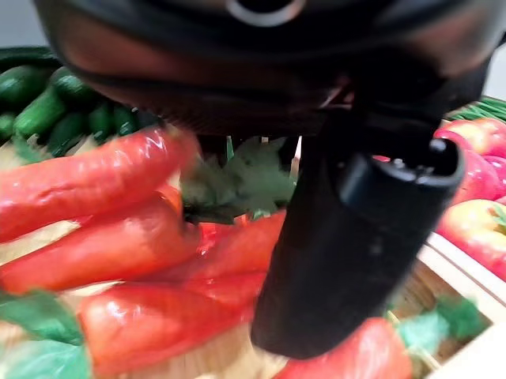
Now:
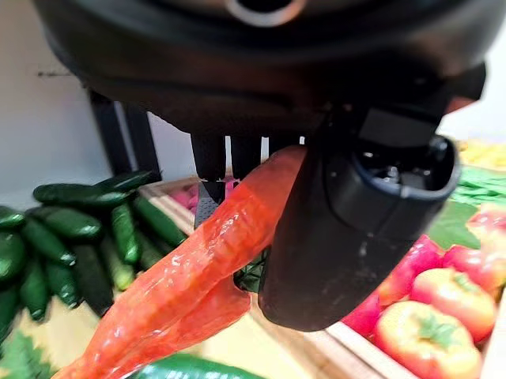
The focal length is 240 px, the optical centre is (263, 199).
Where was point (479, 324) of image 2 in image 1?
out of view
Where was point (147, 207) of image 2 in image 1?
hidden
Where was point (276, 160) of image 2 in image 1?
moved
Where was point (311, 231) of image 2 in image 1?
on the gripper
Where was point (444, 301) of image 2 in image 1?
out of view
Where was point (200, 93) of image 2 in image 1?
on the gripper
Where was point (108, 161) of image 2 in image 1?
hidden
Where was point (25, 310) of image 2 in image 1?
[88, 136]
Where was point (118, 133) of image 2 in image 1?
hidden
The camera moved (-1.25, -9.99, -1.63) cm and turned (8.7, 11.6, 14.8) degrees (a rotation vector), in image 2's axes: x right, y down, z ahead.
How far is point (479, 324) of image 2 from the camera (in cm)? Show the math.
Match in image 1: out of view, so can't triangulate
Depth by eye: about 20.4 cm
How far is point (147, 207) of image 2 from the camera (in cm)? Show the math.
Match in image 1: hidden, so can't triangulate
Depth by eye: about 42.0 cm
